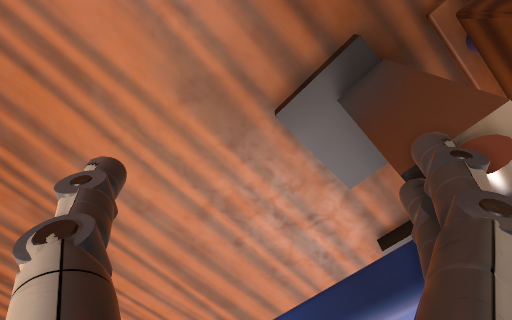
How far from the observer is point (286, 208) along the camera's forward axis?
0.37m

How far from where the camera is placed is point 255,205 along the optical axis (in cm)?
36.9

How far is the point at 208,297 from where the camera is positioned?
1.520ft

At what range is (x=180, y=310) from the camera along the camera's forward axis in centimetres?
48.4

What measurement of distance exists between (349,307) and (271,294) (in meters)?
0.36

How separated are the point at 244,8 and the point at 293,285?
40.0 cm

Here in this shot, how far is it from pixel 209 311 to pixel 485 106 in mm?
499

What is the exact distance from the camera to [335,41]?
271mm

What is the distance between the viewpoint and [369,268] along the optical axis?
0.13 metres

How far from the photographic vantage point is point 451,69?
0.910 ft

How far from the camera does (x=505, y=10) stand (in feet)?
0.55

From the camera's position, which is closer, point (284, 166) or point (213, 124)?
point (213, 124)

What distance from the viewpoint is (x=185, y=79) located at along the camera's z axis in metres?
0.30

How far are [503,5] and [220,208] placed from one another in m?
0.34

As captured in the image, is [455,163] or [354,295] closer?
[455,163]

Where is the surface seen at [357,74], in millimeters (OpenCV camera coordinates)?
(100, -84, 264)

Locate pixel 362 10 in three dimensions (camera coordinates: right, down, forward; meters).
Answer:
(0.102, -0.144, 0.258)

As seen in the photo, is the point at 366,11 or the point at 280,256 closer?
the point at 366,11

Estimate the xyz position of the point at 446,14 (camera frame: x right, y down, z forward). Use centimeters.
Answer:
(17.6, -13.5, 24.9)

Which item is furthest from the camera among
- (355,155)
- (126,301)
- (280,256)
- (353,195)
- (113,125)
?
(126,301)

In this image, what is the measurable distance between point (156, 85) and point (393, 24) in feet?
0.83

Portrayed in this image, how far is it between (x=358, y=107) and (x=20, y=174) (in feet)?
1.43

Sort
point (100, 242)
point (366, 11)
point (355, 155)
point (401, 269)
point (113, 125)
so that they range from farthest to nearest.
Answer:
point (113, 125) > point (355, 155) > point (366, 11) > point (401, 269) > point (100, 242)
